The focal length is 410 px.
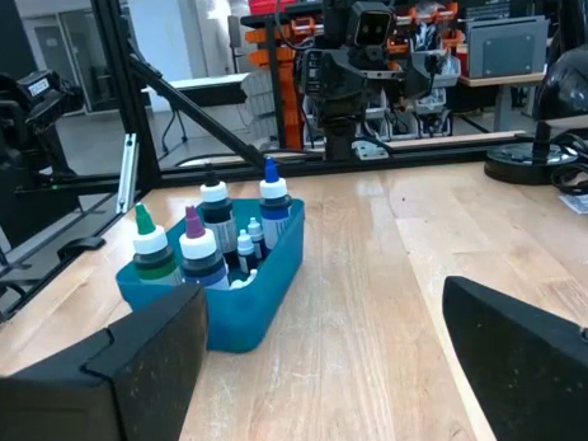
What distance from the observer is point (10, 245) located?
2.540 m

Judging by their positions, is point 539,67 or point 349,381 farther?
point 539,67

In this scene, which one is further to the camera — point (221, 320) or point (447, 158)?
point (447, 158)

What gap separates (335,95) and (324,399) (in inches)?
14.34

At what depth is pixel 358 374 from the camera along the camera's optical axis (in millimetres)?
308

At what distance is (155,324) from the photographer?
7.4 centimetres

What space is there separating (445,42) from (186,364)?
7.993 ft

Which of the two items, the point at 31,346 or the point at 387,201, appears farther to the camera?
the point at 387,201

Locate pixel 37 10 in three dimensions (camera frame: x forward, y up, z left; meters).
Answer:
(3.793, 1.971, 2.414)

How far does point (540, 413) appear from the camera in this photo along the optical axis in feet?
0.236

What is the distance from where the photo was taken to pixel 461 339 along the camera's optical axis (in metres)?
0.096

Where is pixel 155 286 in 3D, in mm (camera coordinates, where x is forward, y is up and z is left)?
(322, -52, 110)

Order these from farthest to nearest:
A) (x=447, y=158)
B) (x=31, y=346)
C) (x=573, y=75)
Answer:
1. (x=447, y=158)
2. (x=573, y=75)
3. (x=31, y=346)

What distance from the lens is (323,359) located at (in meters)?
0.327

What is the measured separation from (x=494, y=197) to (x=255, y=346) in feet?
1.353

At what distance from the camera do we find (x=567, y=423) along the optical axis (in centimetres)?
6.6

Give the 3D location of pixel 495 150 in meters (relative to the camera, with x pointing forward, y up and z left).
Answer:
(0.680, 0.115, -0.333)

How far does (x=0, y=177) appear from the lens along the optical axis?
2.147 feet

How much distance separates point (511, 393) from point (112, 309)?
41.7 cm

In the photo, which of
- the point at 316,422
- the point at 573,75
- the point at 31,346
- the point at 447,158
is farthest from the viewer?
the point at 447,158

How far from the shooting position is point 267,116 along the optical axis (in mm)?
2871

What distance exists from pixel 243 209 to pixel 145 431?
0.406 m

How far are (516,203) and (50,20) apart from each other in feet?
15.257
